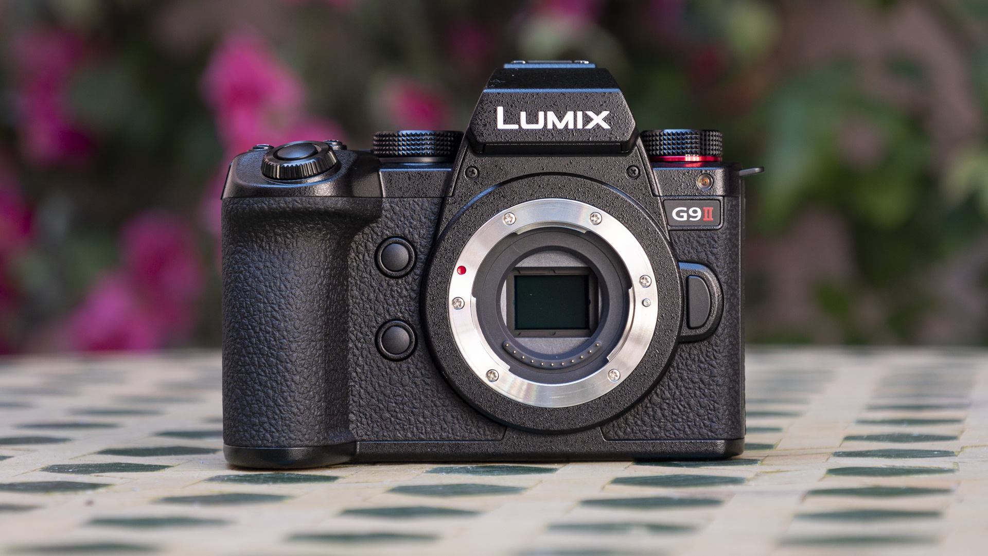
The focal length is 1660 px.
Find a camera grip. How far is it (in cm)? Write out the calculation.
Position in the image: (287, 319)
Opposite edges: (280, 447), (294, 198)
Size in the image = sqrt((294 - 280)^2 + (447 - 198)^2) = 249 px
Real size: about 6.2 cm
Depth = focal length * real size / size in the image = 1660 * 6.2 / 249 = 41.3 cm
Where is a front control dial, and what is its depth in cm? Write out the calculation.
Position in the image: (297, 160)
Opposite edges: (261, 166), (335, 155)
Size in the image = sqrt((335 - 261)^2 + (166 - 155)^2) = 75 px
Real size: about 1.9 cm
Depth = focal length * real size / size in the image = 1660 * 1.9 / 75 = 42.1 cm
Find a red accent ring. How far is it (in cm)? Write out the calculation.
Position in the image: (687, 158)
Opposite edges: (652, 158), (719, 158)
Size in the image = 719 - 652 = 67 px
Real size: about 1.7 cm
Depth = focal length * real size / size in the image = 1660 * 1.7 / 67 = 42.1 cm
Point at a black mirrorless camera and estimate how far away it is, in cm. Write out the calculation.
Position in the image: (487, 286)
Opposite edges: (226, 314), (740, 263)
Size in the image = sqrt((740 - 226)^2 + (314 - 263)^2) = 517 px
Real size: about 13.1 cm
Depth = focal length * real size / size in the image = 1660 * 13.1 / 517 = 42.1 cm
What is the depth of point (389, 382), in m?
0.42
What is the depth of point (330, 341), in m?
0.42
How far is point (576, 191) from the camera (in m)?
0.42
